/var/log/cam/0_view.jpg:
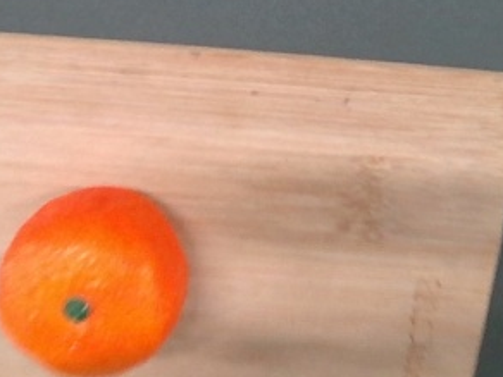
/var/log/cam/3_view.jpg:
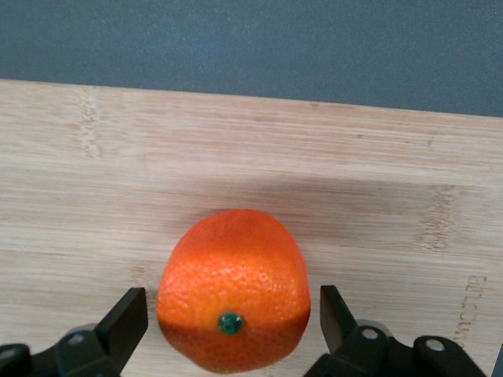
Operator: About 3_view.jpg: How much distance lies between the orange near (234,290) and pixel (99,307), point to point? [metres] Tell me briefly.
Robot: Roughly 0.110 m in a straight line.
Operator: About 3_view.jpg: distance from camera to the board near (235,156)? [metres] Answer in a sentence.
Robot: It's 0.154 m away.
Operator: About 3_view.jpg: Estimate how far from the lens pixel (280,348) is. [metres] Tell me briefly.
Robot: Looks like 0.121 m.
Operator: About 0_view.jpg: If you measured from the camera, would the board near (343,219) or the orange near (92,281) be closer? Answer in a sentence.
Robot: It looks like the orange is nearer.
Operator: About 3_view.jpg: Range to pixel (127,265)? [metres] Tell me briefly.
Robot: Somewhere near 0.170 m.
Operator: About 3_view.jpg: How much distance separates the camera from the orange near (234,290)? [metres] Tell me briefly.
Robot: 0.112 m.
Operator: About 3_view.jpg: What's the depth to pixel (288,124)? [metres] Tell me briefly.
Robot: Maybe 0.150 m.
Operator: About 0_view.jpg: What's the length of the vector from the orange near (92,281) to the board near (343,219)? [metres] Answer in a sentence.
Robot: They're about 0.105 m apart.
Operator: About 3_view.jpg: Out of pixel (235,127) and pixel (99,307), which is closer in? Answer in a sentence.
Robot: That's pixel (235,127).
